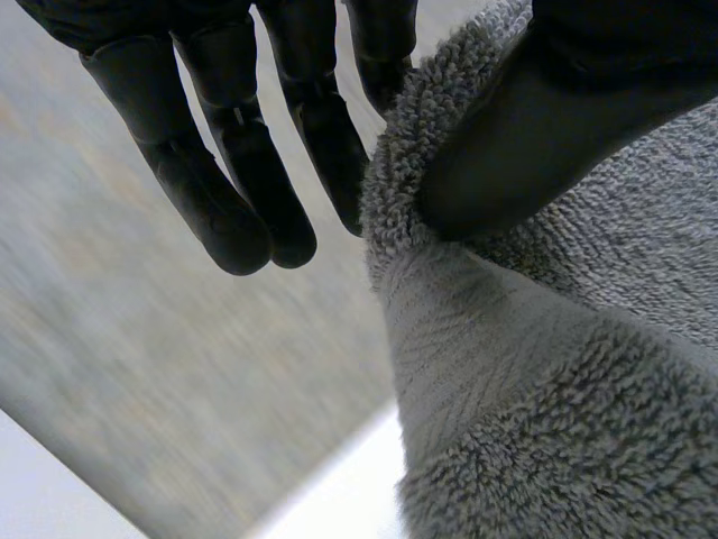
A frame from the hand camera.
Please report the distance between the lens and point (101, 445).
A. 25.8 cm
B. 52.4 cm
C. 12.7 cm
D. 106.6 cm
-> B. 52.4 cm
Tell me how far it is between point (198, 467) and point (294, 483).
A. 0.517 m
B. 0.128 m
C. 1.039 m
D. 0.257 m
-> B. 0.128 m
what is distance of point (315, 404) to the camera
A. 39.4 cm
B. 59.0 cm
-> B. 59.0 cm
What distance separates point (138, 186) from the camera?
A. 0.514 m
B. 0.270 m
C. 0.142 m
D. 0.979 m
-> A. 0.514 m
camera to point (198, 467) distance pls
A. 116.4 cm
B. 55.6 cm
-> B. 55.6 cm
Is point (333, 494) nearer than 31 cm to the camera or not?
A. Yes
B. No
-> B. No
